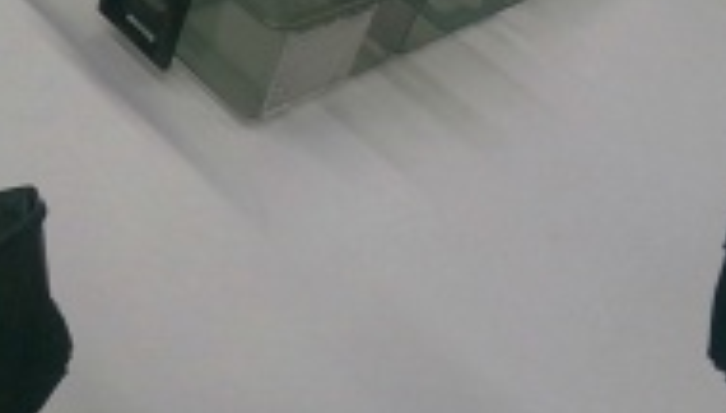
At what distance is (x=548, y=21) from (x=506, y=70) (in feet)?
0.15

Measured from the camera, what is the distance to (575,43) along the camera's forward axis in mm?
300

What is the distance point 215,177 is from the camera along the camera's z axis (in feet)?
0.65

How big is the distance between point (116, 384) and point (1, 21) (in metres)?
0.11

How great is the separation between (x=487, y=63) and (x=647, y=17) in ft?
0.32

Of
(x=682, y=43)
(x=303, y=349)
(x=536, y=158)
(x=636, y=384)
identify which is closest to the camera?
(x=303, y=349)

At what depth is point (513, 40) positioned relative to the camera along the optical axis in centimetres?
28.8

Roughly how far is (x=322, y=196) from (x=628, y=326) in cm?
8.2

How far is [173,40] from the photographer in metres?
0.20

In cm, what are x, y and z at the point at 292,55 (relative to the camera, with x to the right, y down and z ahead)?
(-1.7, -3.7, 19.9)

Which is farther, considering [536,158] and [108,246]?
[536,158]

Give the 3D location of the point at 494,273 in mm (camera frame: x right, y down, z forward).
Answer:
(32, 16, 208)

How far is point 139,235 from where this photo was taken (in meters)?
0.18

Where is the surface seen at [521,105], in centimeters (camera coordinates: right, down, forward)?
(4.9, -3.2, 26.2)

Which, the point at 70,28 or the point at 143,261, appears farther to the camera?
the point at 70,28

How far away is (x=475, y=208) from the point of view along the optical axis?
221 mm

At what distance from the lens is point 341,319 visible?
182 millimetres

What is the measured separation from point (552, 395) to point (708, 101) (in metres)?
0.16

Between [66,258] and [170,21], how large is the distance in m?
0.07

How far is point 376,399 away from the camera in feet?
0.56

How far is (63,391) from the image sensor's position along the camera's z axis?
14.9cm

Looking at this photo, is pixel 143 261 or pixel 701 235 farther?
pixel 701 235

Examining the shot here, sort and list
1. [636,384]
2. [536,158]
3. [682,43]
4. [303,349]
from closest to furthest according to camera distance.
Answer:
1. [303,349]
2. [636,384]
3. [536,158]
4. [682,43]
